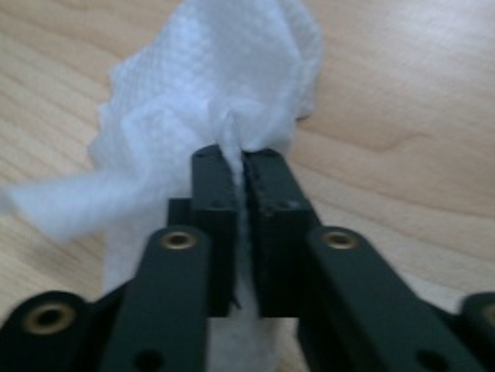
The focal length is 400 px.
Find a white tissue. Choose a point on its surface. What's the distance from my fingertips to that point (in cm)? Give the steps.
Where the fingertips would meet: at (232, 177), depth ≈ 11.2 cm
White tissue: at (214, 86), depth ≈ 11.5 cm
Forward = object depth - fingertip depth = 11.5 - 11.2 = 0.3 cm
Right of the fingertips ≈ -0.5 cm
Down from the fingertips ≈ -2.6 cm
Straight-line distance = sqrt(forward^2 + right^2 + down^2) = sqrt(0.3^2 + (-0.5)^2 + (-2.6)^2) = 2.7 cm
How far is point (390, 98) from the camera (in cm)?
13.4
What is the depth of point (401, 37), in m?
0.148
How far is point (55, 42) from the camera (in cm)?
15.6
